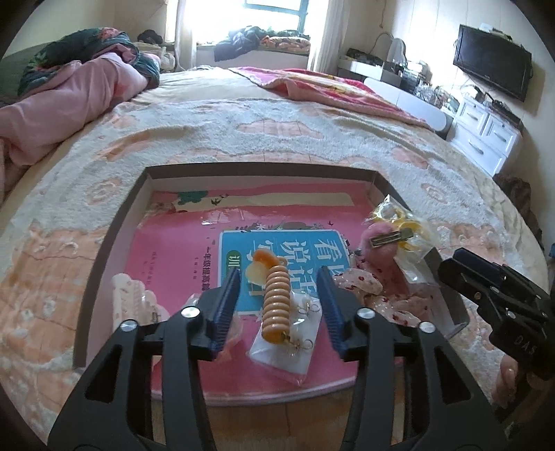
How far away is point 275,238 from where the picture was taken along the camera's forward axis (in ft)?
0.672

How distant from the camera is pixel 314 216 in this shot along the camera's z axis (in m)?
0.238

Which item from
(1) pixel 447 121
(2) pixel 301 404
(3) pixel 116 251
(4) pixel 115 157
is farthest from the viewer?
(1) pixel 447 121

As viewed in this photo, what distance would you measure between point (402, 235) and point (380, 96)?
52.28 inches

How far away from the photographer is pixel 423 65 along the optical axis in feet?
4.376

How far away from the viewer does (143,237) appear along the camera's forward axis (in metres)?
0.184

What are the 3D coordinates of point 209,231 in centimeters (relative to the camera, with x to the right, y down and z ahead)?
(-6.6, 1.0, 20.2)

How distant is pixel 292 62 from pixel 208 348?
9.501 ft

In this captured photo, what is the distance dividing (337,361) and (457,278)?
0.346ft

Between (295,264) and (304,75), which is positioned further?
(304,75)

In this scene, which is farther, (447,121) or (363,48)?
(363,48)

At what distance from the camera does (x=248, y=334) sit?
5.46 inches

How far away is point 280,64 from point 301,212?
8.801 ft

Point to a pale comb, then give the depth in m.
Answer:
(131, 295), 0.118 m

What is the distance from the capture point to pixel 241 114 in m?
0.454

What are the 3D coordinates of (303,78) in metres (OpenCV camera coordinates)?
(0.135, -0.734, 0.920)

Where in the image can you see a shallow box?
(114,236)

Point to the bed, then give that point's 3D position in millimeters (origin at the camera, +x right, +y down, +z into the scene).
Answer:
(277, 138), at (1, -154, 379)

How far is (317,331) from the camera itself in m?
0.137

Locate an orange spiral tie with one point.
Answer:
(275,306)

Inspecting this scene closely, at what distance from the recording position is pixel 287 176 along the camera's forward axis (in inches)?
10.08

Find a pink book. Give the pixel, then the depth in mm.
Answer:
[173,249], 182 mm
